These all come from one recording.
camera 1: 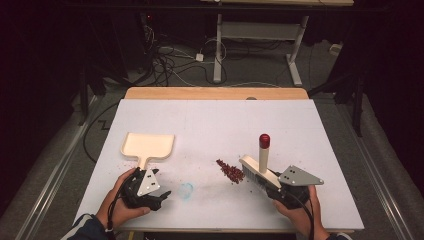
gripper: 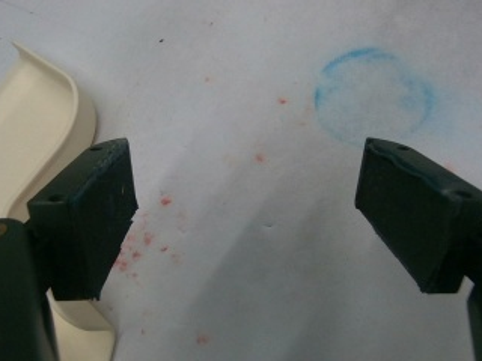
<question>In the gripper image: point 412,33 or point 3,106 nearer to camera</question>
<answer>point 412,33</answer>
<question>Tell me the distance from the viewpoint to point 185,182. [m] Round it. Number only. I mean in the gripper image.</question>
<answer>0.14</answer>
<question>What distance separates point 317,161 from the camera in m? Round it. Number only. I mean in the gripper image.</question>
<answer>0.13</answer>
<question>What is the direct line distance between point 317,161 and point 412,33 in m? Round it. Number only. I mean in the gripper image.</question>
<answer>0.07</answer>
